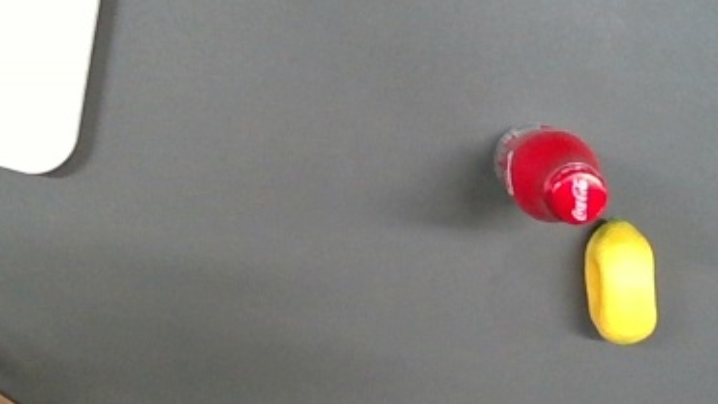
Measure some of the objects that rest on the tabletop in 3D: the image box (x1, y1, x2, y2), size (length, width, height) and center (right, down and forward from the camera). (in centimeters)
red bottle: [496, 126, 608, 224], [3.9, 3.9, 18.3], [10.1, -2.3, 42.8] cm

